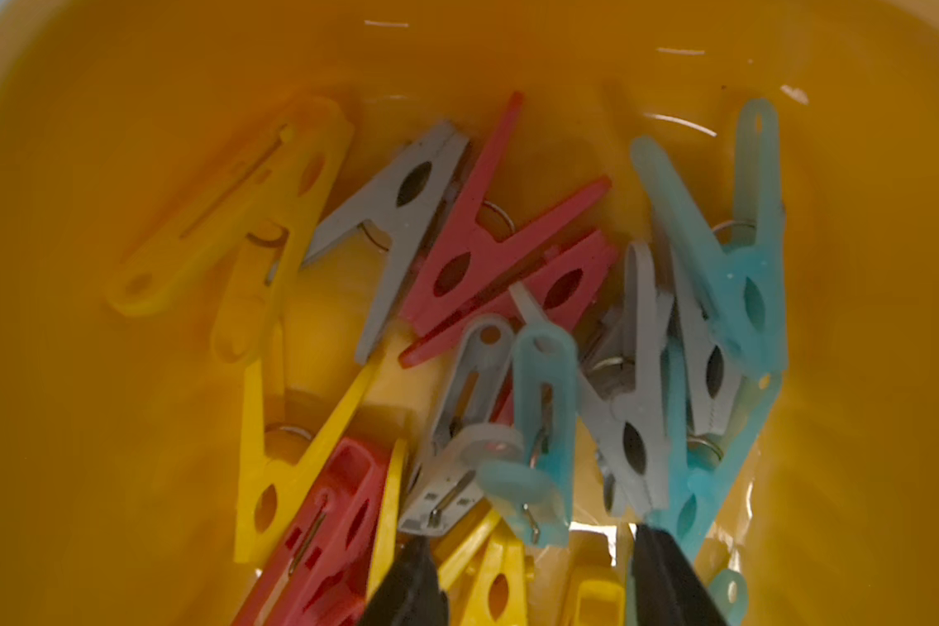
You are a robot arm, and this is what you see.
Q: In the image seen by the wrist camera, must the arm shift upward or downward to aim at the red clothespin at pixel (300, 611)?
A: down
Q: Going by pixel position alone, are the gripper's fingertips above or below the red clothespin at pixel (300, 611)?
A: above
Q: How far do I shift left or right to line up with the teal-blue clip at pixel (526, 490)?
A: 0.2 cm to the right
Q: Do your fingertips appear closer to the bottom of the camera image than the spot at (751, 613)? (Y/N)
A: N
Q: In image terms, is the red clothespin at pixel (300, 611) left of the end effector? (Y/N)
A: Y
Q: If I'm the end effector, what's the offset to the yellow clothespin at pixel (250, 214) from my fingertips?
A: 5.4 cm to the left, then 4.1 cm up, then 4.1 cm forward
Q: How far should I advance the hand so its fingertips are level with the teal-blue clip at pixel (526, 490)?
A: 1.9 cm
